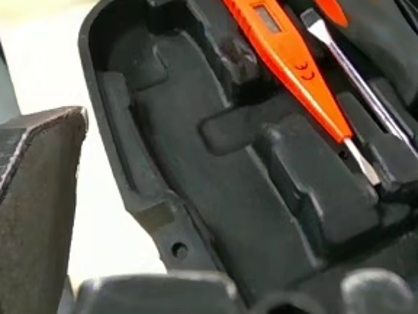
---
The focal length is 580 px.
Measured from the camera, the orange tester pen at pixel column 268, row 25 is 227 millimetres away.
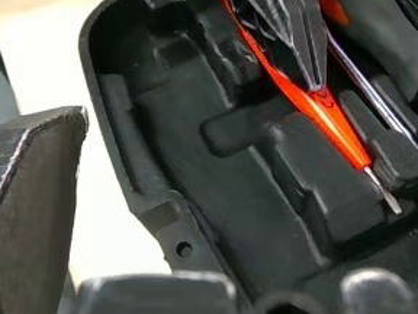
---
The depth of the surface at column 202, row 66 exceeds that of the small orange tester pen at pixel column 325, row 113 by 37 millimetres.
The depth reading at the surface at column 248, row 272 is 199 millimetres.
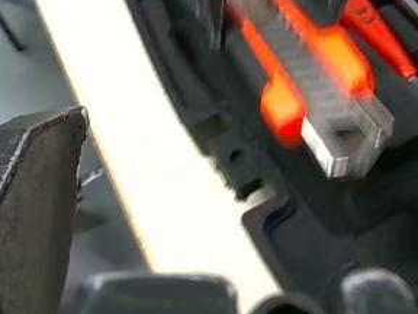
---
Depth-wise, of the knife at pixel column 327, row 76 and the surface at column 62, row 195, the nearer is the surface at column 62, row 195.
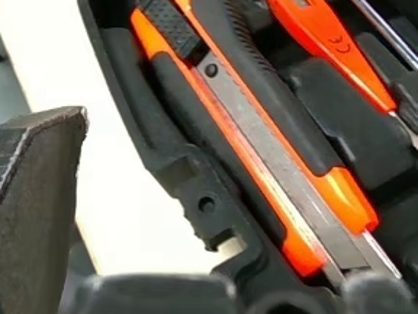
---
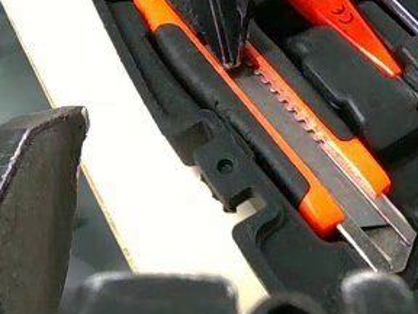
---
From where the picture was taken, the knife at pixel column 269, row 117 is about 190 millimetres away.
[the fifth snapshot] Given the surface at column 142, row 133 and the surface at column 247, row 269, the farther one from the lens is the surface at column 142, row 133.
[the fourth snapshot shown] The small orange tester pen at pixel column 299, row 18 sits 208 millimetres from the camera.
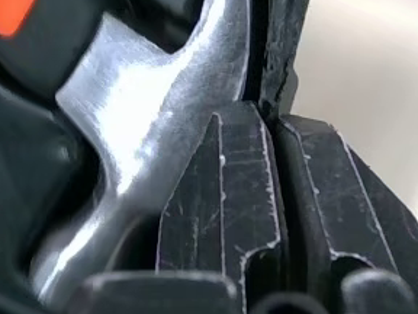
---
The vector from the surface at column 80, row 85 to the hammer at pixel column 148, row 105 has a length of 16 millimetres.
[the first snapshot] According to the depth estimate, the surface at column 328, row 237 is 190 millimetres from the camera.
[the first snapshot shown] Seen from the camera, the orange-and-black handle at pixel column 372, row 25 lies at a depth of 226 millimetres.
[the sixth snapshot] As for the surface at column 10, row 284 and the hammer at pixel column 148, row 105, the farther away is the surface at column 10, row 284.
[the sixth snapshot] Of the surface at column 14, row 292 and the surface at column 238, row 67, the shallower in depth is the surface at column 238, row 67.
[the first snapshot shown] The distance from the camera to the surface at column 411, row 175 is 195 millimetres.
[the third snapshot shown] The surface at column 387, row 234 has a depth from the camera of 174 millimetres.
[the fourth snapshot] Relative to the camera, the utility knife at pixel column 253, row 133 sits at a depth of 188 millimetres.
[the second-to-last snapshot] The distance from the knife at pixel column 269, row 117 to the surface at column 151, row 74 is 43 millimetres.
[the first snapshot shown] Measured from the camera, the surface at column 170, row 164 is 225 millimetres away.
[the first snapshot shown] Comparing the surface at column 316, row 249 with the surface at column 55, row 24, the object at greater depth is the surface at column 55, row 24.
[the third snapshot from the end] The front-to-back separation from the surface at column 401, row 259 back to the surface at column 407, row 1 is 40 millimetres.
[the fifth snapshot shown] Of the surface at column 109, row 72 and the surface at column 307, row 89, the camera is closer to the surface at column 307, row 89.
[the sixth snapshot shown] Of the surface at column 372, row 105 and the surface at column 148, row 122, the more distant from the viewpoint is the surface at column 372, row 105.
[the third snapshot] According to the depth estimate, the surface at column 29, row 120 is 86 millimetres from the camera.
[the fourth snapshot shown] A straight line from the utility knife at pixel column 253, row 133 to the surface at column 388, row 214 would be 49 millimetres long.
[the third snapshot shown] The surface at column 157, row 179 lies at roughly 206 millimetres from the camera.
